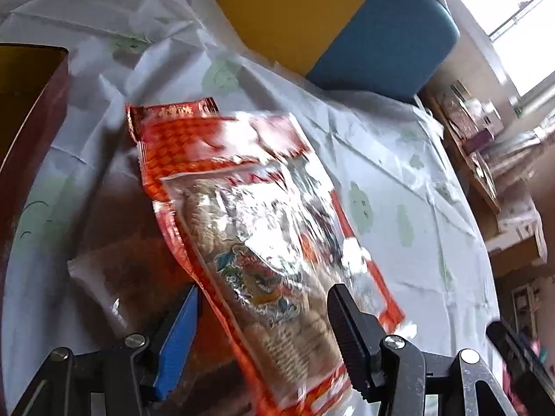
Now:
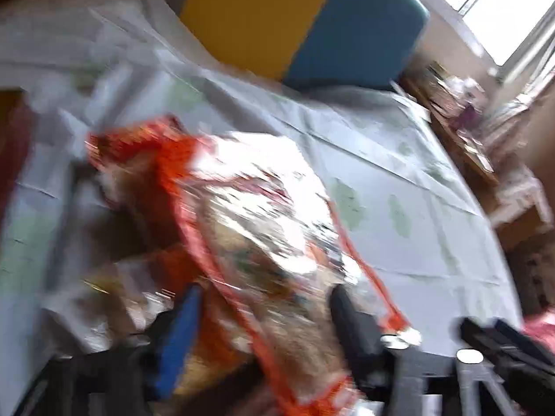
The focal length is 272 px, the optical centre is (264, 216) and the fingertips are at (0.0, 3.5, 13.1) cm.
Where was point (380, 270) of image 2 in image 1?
[382, 276]
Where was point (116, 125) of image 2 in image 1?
[153, 99]
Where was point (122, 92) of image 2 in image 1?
[160, 67]
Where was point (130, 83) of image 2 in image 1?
[169, 59]
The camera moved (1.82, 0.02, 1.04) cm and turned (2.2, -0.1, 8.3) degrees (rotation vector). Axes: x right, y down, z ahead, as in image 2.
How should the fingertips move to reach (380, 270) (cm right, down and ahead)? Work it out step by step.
In image 1: (382, 276)
Lens distortion: too large to triangulate
Estimated depth ≈ 26.5 cm
Right of the camera ≈ 12.2 cm
Down from the camera ≈ 5.7 cm
Offset = (right, down, depth) − fingertips = (12.2, 5.7, 26.5) − (0.0, 3.5, 13.1) = (12.2, 2.2, 13.4) cm
If I closed now, would that point be between the fingertips? no
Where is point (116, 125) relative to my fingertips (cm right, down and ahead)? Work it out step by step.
In image 1: (153, 99)
Lens distortion: too large to triangulate
Estimated depth ≈ 19.7 cm
Right of the camera ≈ -12.6 cm
Down from the camera ≈ -7.8 cm
Offset = (right, down, depth) − fingertips = (-12.6, -7.8, 19.7) − (0.0, 3.5, 13.1) = (-12.6, -11.3, 6.6) cm
If I closed now, would that point be between the fingertips? no
